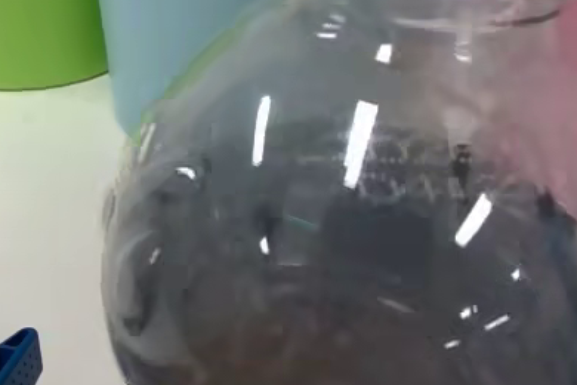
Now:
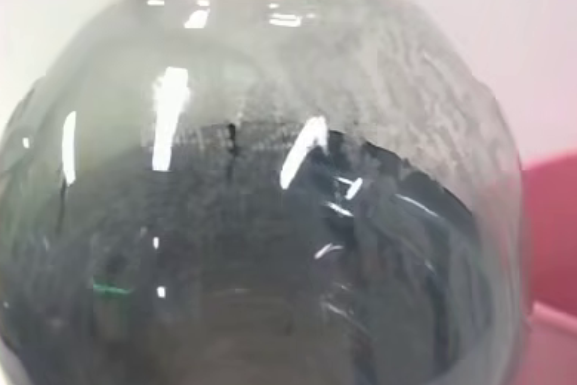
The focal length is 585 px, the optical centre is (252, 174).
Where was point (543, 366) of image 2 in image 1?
out of view
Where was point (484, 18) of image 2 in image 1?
out of view
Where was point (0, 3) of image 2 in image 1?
out of view
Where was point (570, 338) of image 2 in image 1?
out of view
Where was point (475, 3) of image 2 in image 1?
out of view
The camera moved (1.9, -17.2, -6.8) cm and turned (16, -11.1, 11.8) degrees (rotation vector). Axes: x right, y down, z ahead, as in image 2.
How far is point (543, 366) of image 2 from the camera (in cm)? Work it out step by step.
In image 1: out of view, so can't triangulate
Depth: about 20.8 cm
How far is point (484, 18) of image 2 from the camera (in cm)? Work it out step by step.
In image 1: out of view, so can't triangulate
Depth: about 34.1 cm
